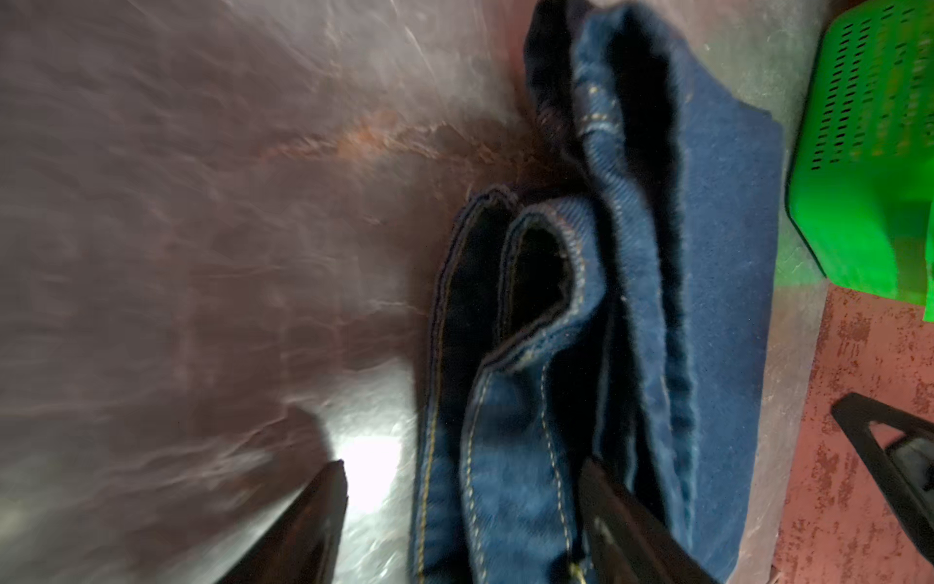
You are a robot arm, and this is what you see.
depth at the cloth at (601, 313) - 8.9 centimetres.
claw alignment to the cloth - 3.8 centimetres right, then 4.3 centimetres up.
